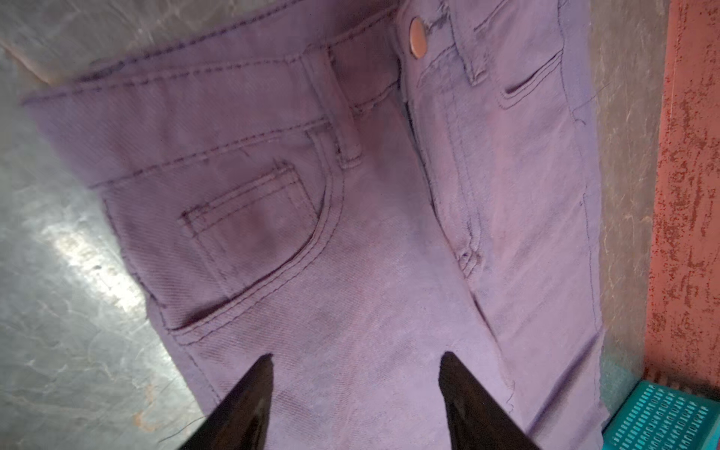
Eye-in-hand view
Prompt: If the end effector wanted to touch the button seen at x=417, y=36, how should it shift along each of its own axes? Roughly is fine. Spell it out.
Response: Four centimetres to the right / eleven centimetres up / eleven centimetres forward.

